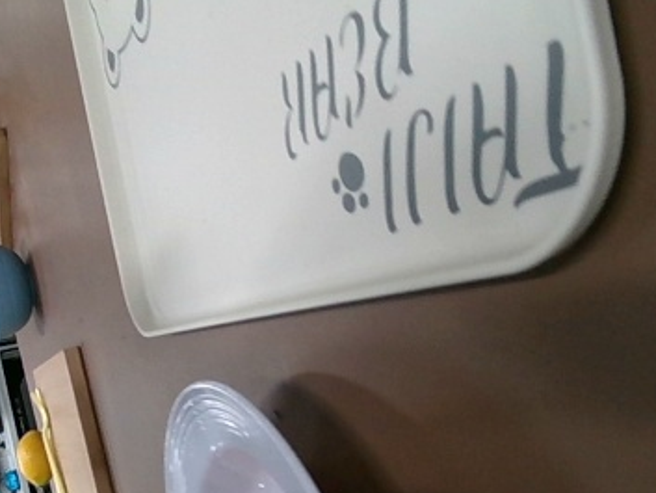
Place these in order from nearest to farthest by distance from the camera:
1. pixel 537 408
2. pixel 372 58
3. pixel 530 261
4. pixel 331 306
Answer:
pixel 530 261
pixel 537 408
pixel 372 58
pixel 331 306

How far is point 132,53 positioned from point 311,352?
0.712ft

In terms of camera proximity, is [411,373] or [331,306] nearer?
[411,373]

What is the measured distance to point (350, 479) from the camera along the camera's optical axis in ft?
0.890

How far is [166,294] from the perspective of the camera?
42.1 cm

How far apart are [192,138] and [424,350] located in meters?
0.180

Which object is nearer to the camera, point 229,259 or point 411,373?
point 411,373

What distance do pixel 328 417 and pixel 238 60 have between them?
0.146 m

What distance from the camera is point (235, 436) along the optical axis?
0.934 ft

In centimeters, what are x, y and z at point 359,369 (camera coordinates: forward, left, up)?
(25.4, -1.1, -4.4)

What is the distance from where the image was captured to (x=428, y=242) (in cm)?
20.6

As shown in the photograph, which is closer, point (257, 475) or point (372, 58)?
point (372, 58)

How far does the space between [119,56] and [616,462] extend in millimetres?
362

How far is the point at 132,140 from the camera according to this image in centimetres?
43.1

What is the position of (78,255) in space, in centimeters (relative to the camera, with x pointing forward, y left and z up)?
(65.2, 22.8, -0.9)

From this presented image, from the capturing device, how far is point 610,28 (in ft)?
0.481

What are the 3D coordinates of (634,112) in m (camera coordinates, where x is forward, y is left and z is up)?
(0.148, -0.061, 0.026)

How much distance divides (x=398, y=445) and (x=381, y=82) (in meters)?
0.117

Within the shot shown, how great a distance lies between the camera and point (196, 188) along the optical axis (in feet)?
1.169

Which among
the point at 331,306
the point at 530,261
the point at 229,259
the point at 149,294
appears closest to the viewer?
the point at 530,261

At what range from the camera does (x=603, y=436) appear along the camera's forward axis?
0.164 meters

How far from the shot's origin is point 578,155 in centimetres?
15.7

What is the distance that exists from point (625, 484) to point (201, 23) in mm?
250
